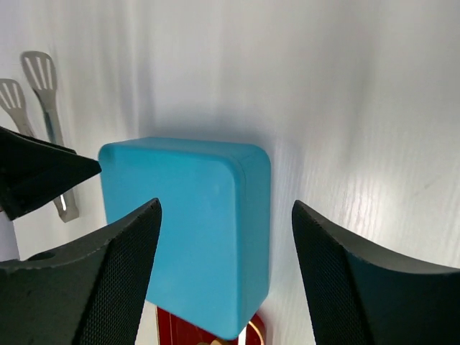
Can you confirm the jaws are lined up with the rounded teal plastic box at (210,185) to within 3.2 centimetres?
No
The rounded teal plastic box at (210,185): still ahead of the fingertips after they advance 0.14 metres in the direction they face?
No
